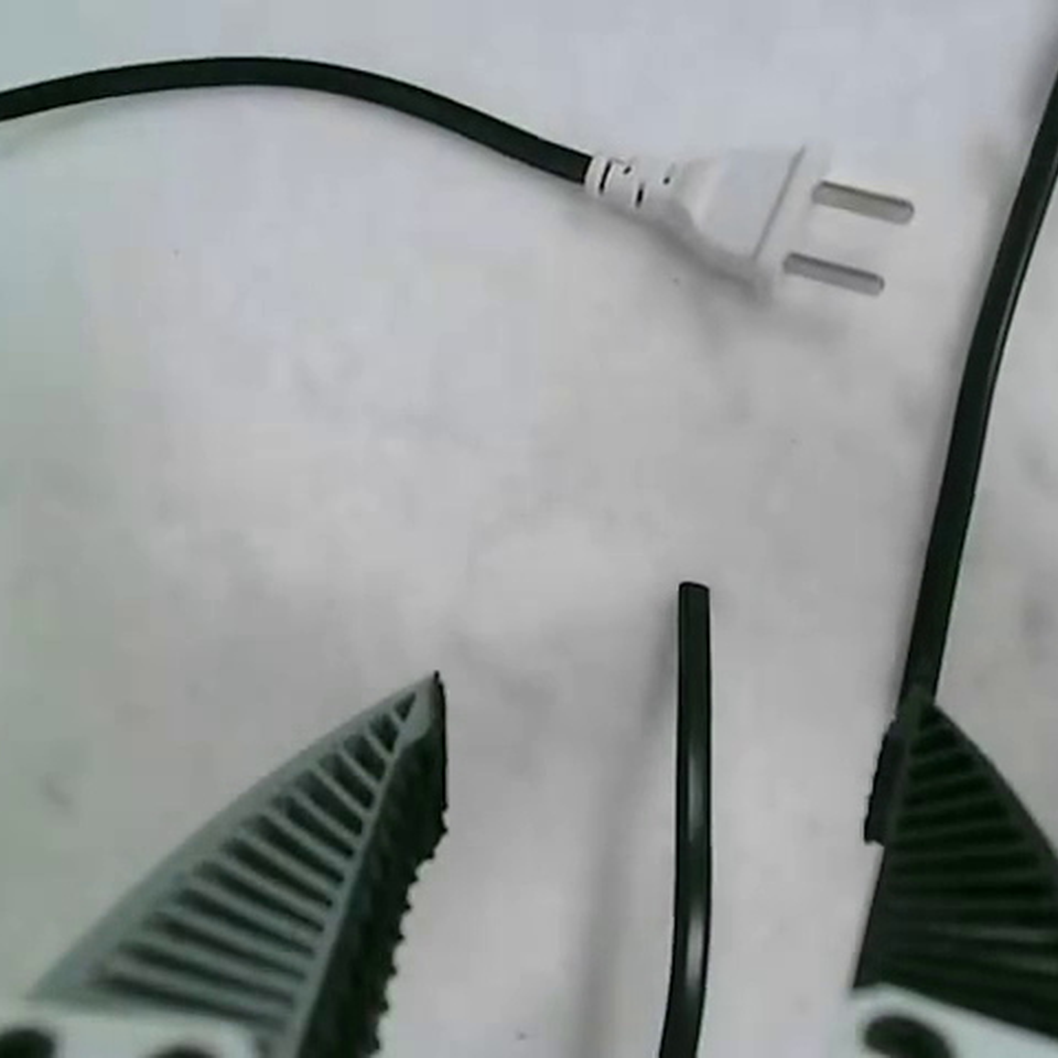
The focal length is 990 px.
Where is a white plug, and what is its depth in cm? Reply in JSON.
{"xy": [735, 208], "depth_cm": 16.4}
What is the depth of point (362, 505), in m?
0.180
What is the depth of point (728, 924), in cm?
15.6
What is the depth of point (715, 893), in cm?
15.7
